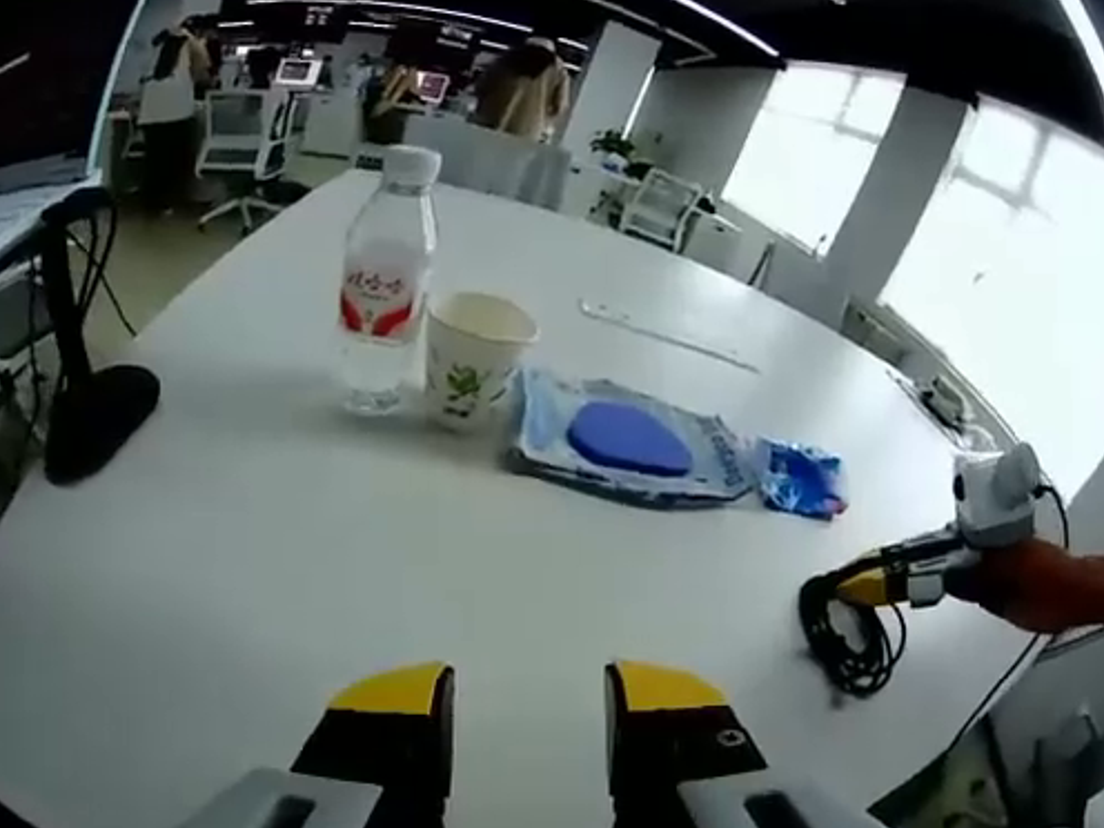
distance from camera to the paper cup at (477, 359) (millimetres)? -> Approx. 279 millimetres
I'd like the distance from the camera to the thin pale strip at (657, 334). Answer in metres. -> Approx. 0.588 metres
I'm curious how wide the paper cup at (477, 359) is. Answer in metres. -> Approx. 0.059 metres
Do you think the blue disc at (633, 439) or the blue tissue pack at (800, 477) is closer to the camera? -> The blue disc
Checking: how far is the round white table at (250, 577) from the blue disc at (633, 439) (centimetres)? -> Approx. 28.5 centimetres
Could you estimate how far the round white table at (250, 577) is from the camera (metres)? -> Approx. 0.196 metres
